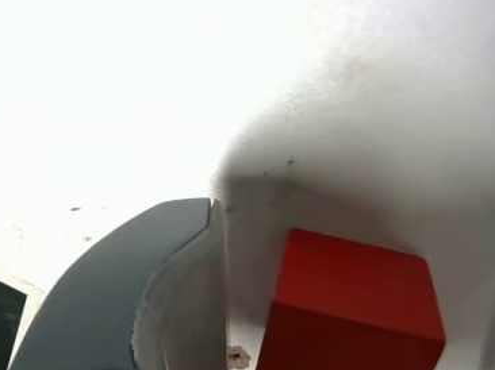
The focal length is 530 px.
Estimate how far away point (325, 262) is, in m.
0.14
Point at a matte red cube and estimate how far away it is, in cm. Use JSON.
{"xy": [353, 340], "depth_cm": 12.2}
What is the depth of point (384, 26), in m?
0.12
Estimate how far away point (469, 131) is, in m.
0.13
